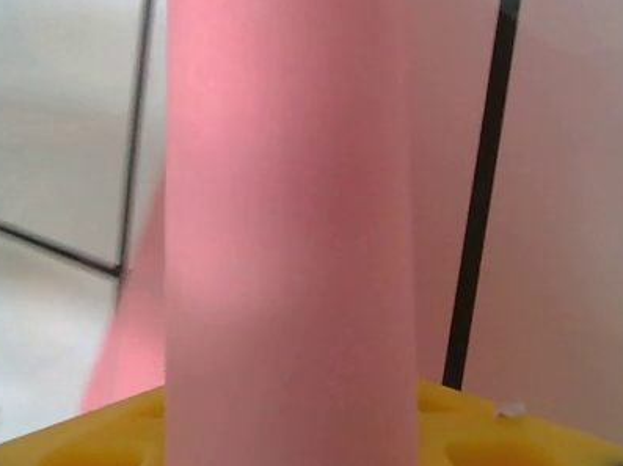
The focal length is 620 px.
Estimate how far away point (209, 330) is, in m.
0.05
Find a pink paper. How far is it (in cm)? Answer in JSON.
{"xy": [295, 425], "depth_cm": 4.9}
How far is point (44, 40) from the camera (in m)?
0.20
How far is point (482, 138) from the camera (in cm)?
11.5
